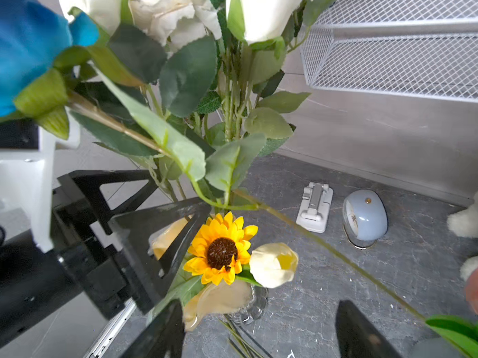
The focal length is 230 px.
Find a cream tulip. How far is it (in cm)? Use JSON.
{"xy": [274, 259], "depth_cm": 18.5}
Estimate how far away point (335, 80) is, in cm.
32.9
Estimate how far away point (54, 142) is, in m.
0.127
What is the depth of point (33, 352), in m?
0.474
